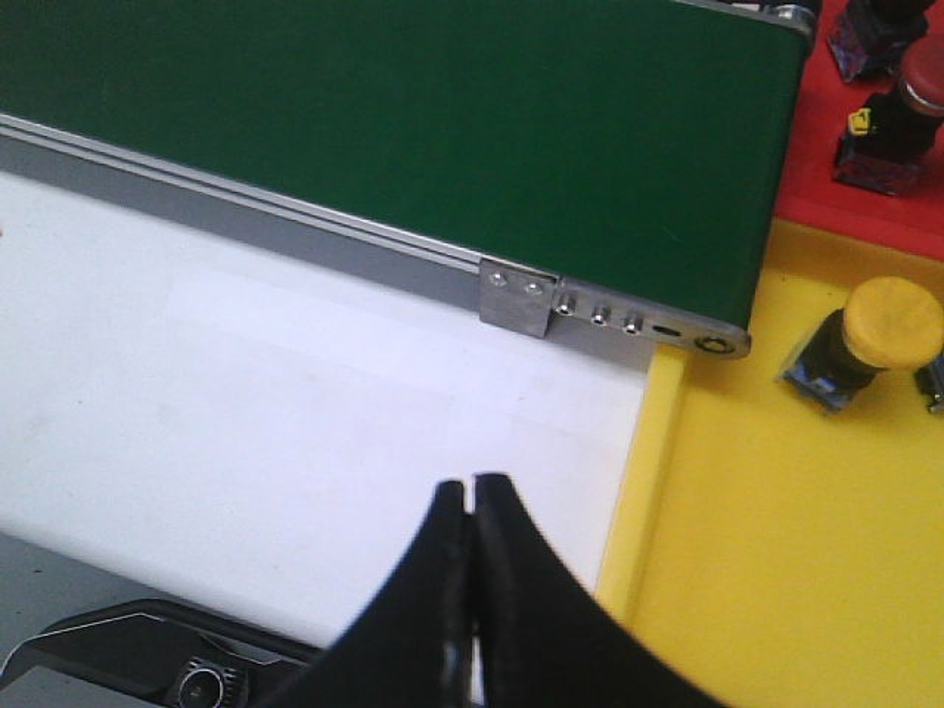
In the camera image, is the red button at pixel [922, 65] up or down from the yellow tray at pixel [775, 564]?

up

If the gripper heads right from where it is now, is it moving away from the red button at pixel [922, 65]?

nope

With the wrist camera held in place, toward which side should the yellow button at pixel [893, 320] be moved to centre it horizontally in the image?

left

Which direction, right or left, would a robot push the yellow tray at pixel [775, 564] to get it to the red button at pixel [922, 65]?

right

